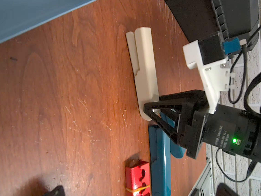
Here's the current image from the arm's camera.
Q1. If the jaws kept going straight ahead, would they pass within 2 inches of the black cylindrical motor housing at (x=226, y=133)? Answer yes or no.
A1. no

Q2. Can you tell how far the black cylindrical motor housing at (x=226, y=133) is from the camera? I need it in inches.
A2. 7.5 inches

